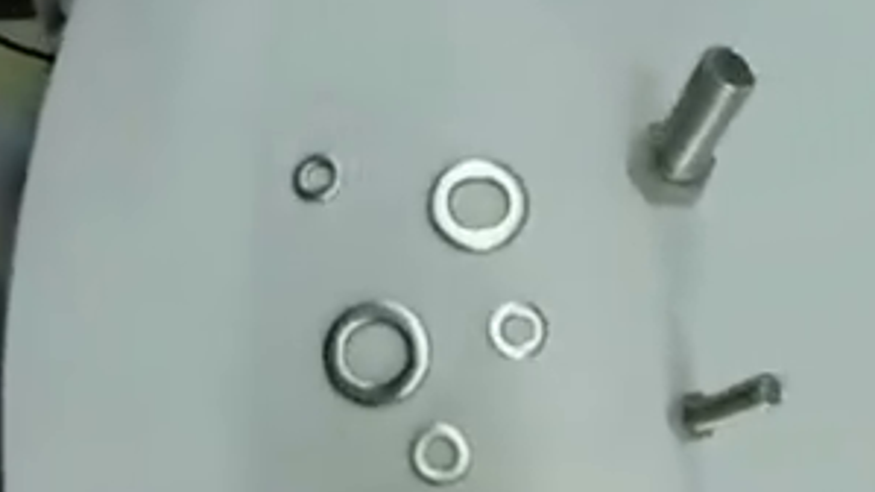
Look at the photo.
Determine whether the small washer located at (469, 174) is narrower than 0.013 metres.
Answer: no
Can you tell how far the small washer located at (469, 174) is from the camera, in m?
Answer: 0.219 metres
